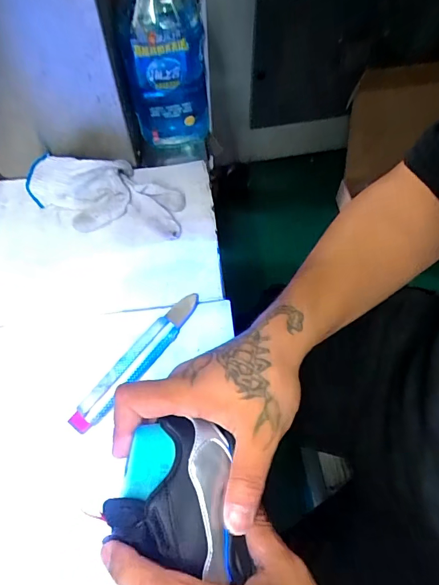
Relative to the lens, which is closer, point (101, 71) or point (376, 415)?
point (101, 71)

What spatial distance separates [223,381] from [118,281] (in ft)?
0.690

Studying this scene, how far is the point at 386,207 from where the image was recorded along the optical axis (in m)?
0.353

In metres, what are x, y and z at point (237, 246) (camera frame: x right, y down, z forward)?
(0.056, -0.145, 1.287)

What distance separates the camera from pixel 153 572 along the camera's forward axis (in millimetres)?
232

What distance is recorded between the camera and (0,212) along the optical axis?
0.491 metres

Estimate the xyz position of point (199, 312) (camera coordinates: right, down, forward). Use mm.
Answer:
(-21, 21, 425)

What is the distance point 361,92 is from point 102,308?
1.000 meters

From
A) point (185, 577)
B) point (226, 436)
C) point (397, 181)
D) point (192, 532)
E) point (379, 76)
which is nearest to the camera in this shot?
point (185, 577)

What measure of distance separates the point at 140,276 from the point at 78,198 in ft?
0.401

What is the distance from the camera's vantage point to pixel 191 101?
19.22 inches

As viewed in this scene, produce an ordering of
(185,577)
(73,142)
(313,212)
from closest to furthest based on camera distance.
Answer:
1. (185,577)
2. (73,142)
3. (313,212)

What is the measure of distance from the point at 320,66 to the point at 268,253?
52.8 cm

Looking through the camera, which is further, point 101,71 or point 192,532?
point 101,71

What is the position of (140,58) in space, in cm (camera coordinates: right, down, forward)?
(-8.2, -24.3, 42.9)

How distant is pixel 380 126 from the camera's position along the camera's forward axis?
4.095 feet

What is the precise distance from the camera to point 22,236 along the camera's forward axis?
1.572 feet

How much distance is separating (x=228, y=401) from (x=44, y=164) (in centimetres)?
35.5

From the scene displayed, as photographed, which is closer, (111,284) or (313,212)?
(111,284)

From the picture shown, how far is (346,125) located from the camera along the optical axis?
4.198 ft

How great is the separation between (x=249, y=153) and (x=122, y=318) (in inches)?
40.06

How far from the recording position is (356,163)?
131.3cm

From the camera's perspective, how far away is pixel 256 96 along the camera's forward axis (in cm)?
114.6
